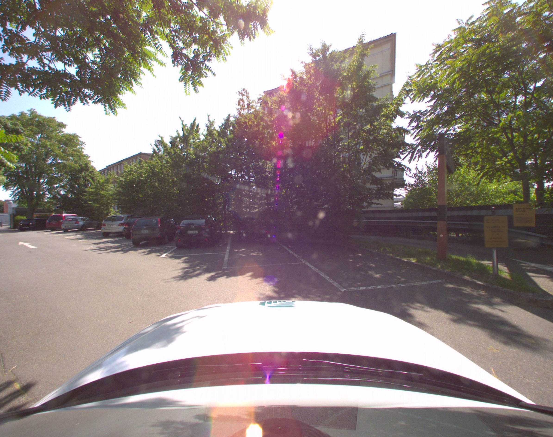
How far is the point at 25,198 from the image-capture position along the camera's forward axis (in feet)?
99.4

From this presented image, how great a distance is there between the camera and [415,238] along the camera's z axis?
11.4 m

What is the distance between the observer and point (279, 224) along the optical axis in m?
12.2

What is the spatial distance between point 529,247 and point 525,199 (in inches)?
127

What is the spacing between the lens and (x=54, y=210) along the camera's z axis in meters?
32.3

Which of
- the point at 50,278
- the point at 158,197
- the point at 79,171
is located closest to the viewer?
the point at 50,278

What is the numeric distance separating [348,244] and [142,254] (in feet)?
27.3

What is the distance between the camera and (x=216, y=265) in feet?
21.8

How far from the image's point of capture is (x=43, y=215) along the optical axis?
30731 mm

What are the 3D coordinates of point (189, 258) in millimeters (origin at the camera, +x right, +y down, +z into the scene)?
(-3069, 1387, 7896)

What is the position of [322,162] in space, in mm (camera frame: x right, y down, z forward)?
(1800, -2163, 8727)

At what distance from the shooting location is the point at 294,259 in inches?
284

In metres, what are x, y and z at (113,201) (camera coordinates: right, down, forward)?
(-16.74, -1.68, 22.86)

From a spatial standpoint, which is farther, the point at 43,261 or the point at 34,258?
the point at 34,258

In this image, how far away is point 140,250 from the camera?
33.0 feet

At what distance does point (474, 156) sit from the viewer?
12402 mm

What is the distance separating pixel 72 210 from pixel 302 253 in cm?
3700

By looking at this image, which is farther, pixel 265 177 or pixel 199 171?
pixel 199 171

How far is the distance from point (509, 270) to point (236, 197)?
11.3m

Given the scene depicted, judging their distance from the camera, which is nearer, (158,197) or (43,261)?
(43,261)

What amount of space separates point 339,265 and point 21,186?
4051cm

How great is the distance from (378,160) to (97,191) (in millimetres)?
28680

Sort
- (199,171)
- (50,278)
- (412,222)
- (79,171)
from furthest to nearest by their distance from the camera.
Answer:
(79,171) → (199,171) → (412,222) → (50,278)
